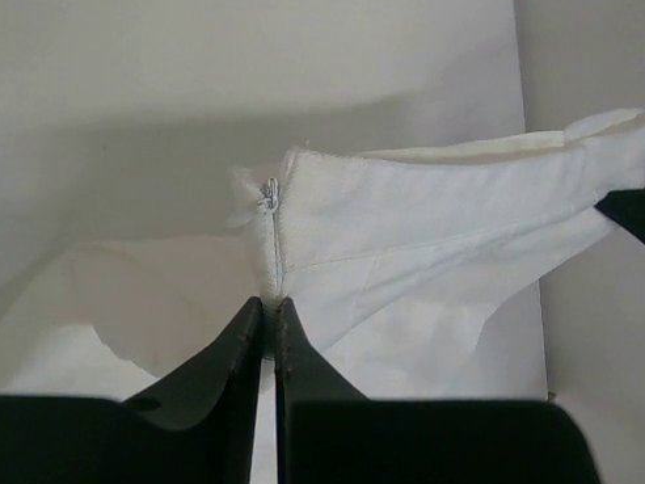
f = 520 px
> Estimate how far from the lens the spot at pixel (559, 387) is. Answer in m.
0.907
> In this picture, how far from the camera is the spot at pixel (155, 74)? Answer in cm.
29.2
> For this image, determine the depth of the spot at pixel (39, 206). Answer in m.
0.246
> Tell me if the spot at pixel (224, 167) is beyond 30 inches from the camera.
Nope.
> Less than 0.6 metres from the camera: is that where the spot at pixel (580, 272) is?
Nope.
